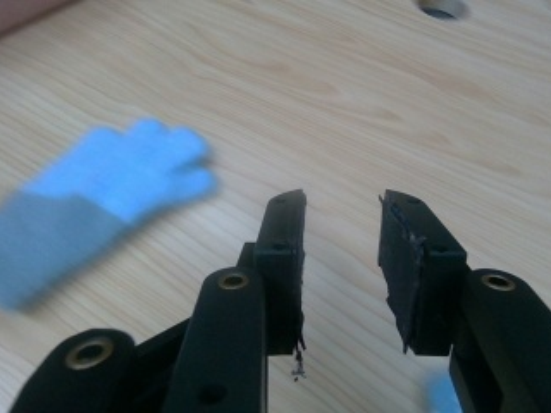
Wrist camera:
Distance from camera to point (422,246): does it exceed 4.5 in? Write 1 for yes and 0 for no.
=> 0
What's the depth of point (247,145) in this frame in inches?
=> 9.4 in
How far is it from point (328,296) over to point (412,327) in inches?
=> 4.3 in
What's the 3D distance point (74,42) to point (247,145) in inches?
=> 6.7 in
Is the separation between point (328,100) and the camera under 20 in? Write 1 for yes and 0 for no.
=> 1
